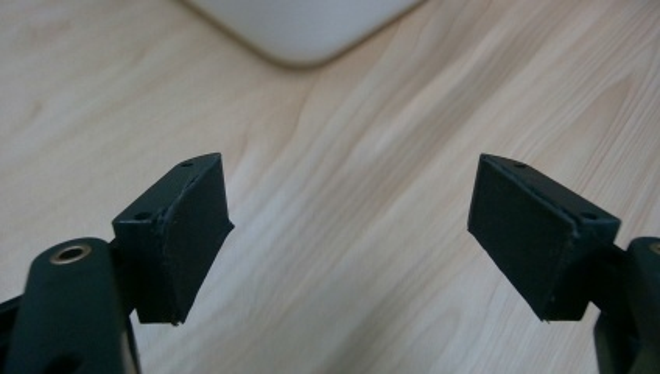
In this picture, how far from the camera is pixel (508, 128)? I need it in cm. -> Pixel (508, 128) sits about 18 cm away.
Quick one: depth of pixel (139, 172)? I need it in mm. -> That's 162 mm.
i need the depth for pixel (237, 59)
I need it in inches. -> Its depth is about 8 in.
